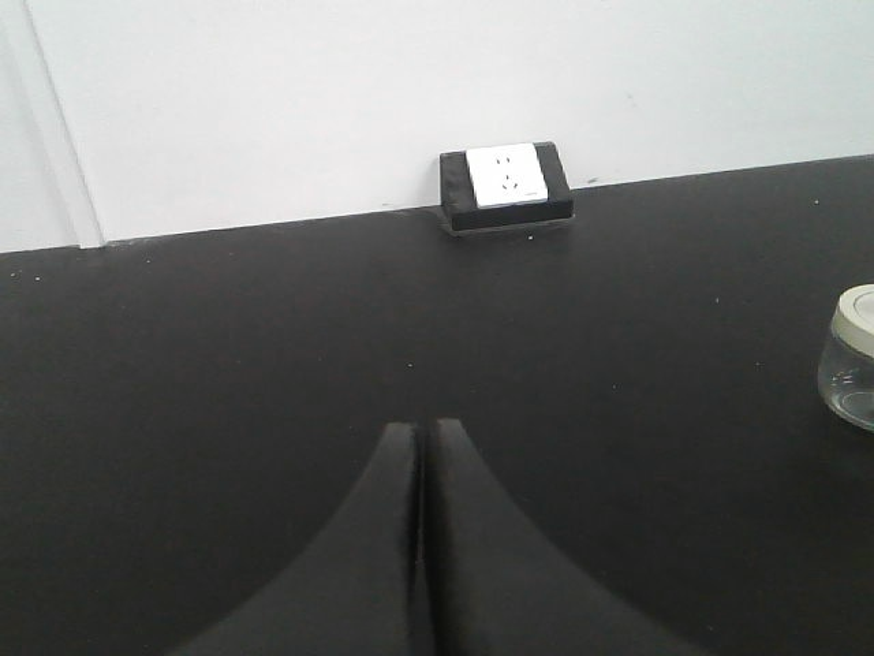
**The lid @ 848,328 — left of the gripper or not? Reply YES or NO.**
NO

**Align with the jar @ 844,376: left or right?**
right

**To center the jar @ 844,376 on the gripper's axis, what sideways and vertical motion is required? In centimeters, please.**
right: 28.6 cm; down: 14.4 cm

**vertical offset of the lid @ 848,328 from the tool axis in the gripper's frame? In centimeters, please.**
down: 10.8 cm

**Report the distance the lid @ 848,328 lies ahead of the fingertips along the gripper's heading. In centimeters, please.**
29.4 cm

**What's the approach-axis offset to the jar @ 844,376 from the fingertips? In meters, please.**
0.296 m

